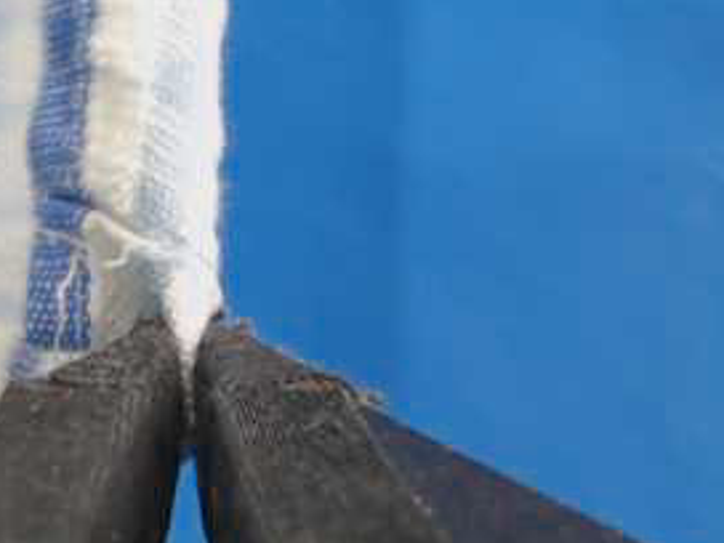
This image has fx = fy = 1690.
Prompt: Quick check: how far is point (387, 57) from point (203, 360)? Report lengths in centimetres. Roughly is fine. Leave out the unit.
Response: 11

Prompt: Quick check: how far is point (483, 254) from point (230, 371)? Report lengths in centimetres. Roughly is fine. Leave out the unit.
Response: 11

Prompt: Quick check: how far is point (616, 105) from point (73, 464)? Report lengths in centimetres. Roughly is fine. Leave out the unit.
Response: 16

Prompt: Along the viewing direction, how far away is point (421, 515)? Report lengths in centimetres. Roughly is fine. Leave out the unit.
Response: 11

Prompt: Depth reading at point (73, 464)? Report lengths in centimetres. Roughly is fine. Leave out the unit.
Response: 11

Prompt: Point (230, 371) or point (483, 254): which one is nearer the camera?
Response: point (230, 371)

